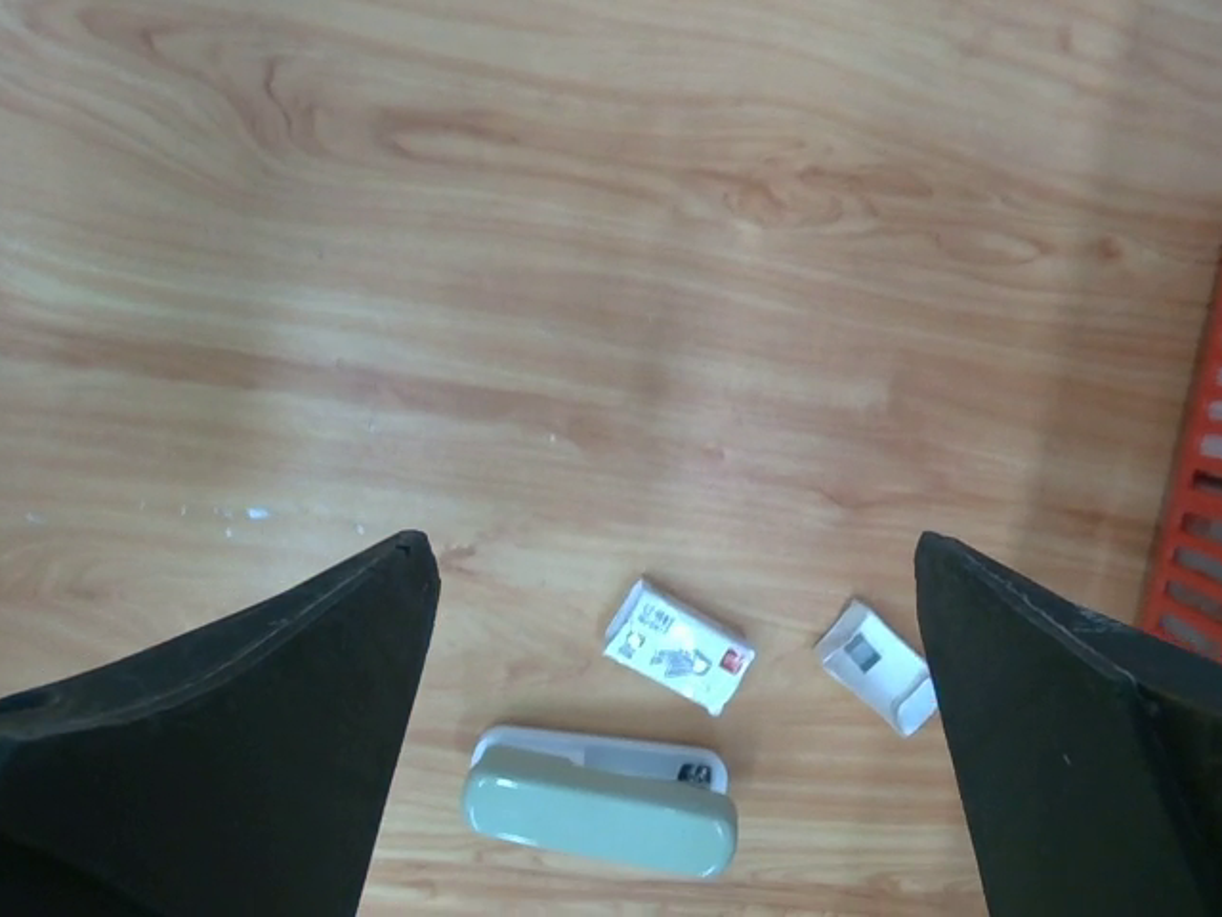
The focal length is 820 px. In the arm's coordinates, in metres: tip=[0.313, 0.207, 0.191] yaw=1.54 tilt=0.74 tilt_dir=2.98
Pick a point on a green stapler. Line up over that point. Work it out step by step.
Green stapler: pixel (602, 812)
Where the gripper would land: (615, 435)
Gap right in the image: about -0.009 m
Gap up in the image: about -0.134 m
Image right, in the arm's axes = (cos(yaw), sin(yaw)) = (cos(1.54), sin(1.54)) = (0.031, 1.000)
Image up, in the arm's axes = (-sin(yaw), cos(yaw)) = (-1.000, 0.031)
Move = gap right * image right + gap up * image up = -0.009 * (0.031, 1.000) + (-0.134) * (-1.000, 0.031) = (0.134, -0.013) m
New position = tip + move = (0.313, 0.207) + (0.134, -0.013) = (0.447, 0.194) m
Distance to move = sqrt(0.134^2 + (-0.013)^2) = 0.135 m
Already lined up (within 0.02 m)? 0.135 >= 0.02, so no
